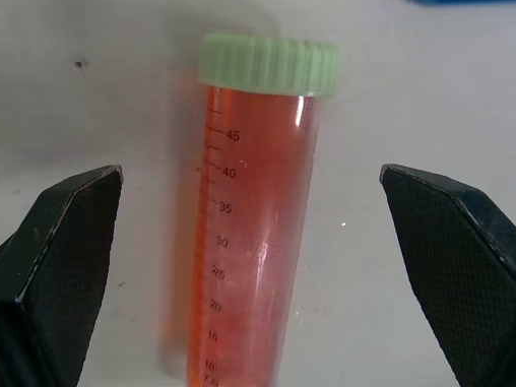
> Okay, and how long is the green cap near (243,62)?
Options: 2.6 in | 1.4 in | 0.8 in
1.4 in
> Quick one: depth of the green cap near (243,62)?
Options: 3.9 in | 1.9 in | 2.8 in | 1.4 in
3.9 in
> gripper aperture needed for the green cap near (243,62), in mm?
14 mm
